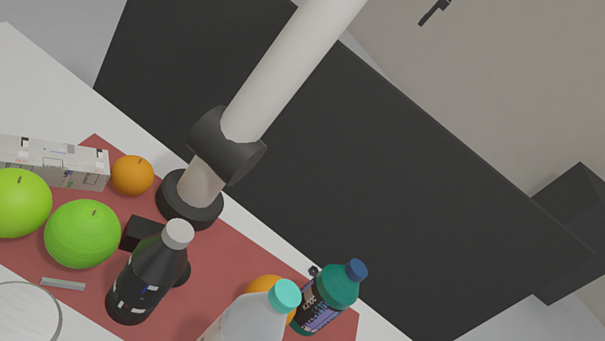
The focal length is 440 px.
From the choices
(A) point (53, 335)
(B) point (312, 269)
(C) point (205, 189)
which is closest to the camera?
(A) point (53, 335)

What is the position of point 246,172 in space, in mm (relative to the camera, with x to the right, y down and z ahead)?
(-81, 2, 633)

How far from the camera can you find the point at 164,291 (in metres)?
0.486

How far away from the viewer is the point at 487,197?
38.60 inches

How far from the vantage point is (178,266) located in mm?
466

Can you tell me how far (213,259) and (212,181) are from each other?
0.120 metres

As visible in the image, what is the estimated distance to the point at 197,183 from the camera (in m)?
0.624

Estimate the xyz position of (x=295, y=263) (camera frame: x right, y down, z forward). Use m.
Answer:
(-0.012, 0.156, 0.744)

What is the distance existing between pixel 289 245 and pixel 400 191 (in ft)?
1.258

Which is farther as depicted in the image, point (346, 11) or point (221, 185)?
point (221, 185)

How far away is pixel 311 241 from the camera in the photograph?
1190mm

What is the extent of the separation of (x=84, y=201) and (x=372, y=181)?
682mm

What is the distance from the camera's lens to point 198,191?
2.069 ft

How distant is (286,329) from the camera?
0.643 metres

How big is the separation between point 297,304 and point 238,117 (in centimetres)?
25.4

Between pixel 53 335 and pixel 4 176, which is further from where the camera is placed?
pixel 4 176

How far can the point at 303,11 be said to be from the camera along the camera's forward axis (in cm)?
50.5
